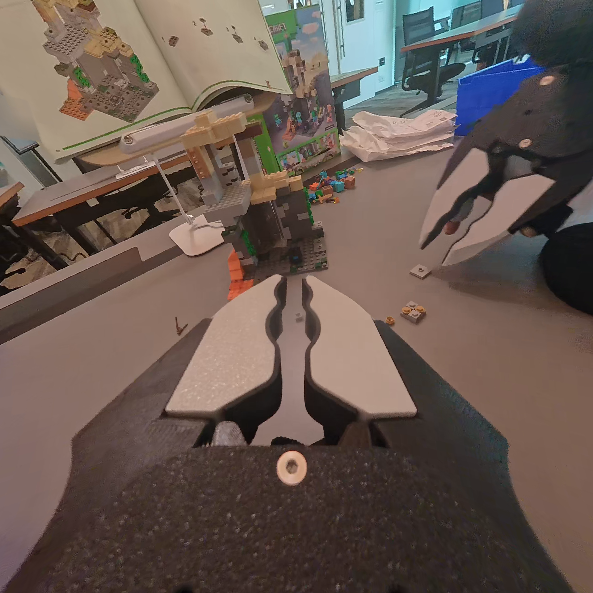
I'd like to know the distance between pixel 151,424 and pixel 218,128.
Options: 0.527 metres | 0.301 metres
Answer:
0.301 metres
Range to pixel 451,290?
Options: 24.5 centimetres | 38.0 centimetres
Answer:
24.5 centimetres
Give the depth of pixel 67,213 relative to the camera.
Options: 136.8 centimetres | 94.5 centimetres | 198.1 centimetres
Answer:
136.8 centimetres
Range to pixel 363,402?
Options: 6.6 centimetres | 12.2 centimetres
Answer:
6.6 centimetres
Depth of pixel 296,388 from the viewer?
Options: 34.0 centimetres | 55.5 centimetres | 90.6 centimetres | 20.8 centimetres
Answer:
20.8 centimetres
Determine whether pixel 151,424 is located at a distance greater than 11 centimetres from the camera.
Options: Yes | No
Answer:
No
